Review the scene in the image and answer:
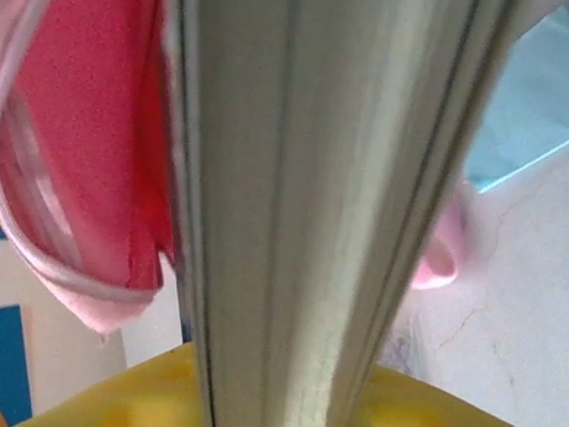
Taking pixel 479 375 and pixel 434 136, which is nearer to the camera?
pixel 434 136

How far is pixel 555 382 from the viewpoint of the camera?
0.849 ft

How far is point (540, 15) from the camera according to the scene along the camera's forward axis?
244 millimetres

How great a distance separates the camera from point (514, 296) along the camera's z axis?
272 mm

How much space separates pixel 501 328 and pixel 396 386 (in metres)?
0.222

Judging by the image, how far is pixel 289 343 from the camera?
2.24 inches

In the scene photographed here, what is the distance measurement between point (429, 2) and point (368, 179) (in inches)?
0.62

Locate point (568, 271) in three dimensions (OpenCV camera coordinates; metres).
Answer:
(0.120, 0.024, 0.248)

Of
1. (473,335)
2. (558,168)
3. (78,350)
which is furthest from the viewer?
(78,350)

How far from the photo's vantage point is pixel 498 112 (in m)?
0.264

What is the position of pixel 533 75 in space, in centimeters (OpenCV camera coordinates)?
(10.8, -6.0, 24.8)

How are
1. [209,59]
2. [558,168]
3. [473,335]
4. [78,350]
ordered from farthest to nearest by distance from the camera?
[78,350] → [473,335] → [558,168] → [209,59]

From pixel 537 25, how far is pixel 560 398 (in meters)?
0.161

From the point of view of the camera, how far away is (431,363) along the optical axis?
1.056 feet

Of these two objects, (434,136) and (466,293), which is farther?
(466,293)

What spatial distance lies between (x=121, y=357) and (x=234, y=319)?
0.917 meters

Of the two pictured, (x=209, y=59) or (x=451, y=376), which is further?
(x=451, y=376)

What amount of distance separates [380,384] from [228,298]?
34 millimetres

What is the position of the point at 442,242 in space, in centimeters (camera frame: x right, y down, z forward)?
(8.1, 1.5, 30.1)

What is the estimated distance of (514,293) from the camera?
272mm

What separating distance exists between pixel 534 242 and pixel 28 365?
2.599 ft

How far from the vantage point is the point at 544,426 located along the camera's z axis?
0.265m

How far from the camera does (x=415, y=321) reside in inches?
12.94
